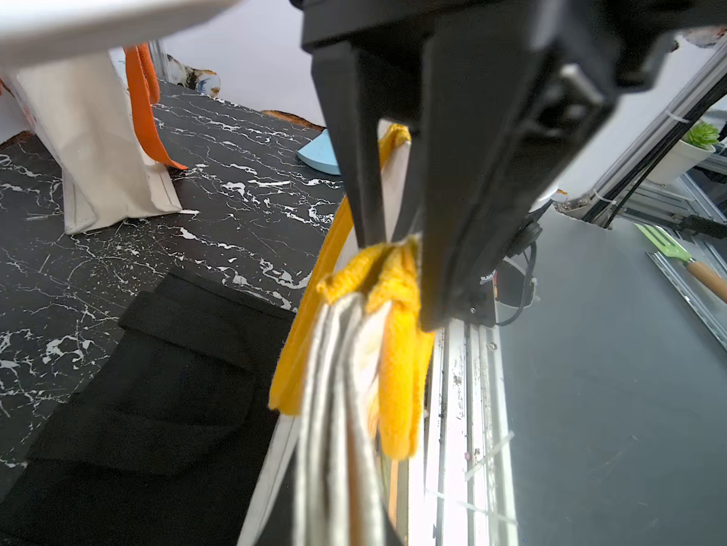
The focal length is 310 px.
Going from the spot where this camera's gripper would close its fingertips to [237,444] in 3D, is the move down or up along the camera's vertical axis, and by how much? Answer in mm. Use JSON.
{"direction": "down", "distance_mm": 100}

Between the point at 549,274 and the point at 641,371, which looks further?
the point at 549,274

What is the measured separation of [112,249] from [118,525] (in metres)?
0.292

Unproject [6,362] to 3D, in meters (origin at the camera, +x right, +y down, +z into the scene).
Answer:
(-0.350, 0.083, 0.262)

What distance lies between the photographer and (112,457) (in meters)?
0.234

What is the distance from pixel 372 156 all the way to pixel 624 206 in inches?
33.31

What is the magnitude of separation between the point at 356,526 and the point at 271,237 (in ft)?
1.391

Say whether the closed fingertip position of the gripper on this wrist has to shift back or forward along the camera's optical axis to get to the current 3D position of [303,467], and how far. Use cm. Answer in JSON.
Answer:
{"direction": "back", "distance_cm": 3.4}

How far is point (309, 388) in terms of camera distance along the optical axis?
7.4 cm

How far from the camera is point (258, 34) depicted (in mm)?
618

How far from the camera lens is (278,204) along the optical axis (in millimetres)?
495

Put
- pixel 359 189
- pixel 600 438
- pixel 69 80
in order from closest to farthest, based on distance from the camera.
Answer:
pixel 359 189, pixel 69 80, pixel 600 438

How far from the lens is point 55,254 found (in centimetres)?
33.9

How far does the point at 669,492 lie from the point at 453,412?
23.9 cm

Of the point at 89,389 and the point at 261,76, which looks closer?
the point at 89,389

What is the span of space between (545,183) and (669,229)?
2.966 ft

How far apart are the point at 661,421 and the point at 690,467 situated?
1.82 inches

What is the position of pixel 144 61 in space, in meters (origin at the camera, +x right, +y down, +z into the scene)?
(-0.273, -0.247, 0.345)

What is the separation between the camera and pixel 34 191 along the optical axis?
38.3 centimetres

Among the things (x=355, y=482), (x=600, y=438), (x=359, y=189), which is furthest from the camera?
(x=600, y=438)

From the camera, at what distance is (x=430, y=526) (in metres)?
0.290

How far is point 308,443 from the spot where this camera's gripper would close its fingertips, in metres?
0.034

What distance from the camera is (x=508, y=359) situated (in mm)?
425

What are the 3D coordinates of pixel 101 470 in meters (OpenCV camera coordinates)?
(-0.215, 0.152, 0.229)

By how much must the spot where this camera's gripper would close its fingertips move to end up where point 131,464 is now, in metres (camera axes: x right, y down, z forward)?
(-0.183, 0.101, 0.141)

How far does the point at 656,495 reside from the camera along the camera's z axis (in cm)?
36.8

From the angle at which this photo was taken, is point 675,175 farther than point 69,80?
Yes
